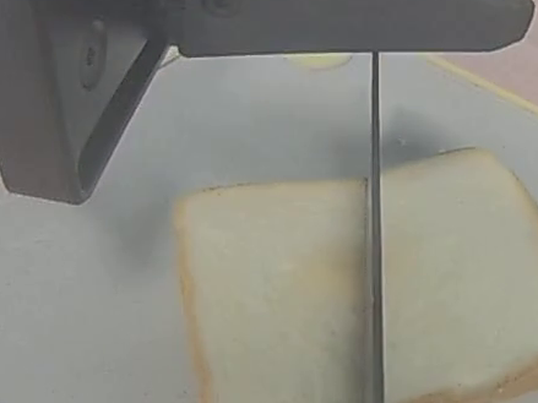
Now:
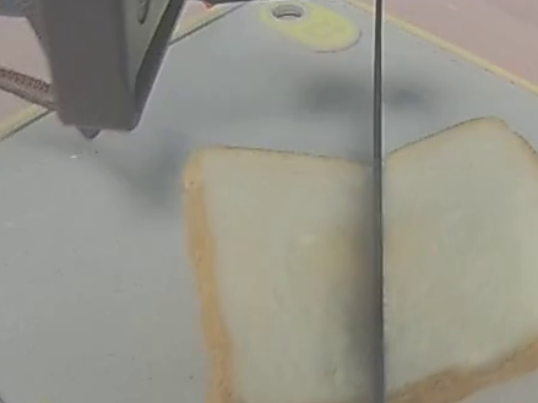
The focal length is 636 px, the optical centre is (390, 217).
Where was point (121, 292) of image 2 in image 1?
[120, 310]
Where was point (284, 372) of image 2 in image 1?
[264, 398]
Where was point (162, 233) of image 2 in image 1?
[158, 252]
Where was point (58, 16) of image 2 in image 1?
moved
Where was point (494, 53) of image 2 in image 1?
[485, 68]
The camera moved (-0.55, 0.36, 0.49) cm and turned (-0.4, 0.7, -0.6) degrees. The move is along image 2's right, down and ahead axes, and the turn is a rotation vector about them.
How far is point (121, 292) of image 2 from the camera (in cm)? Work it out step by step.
Match in image 1: (120, 310)
Lens distortion: too large to triangulate
Depth by eye ≈ 15.6 cm
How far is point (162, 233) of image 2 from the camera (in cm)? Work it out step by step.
Match in image 1: (158, 252)
Lens distortion: too large to triangulate
Depth by eye ≈ 17.0 cm
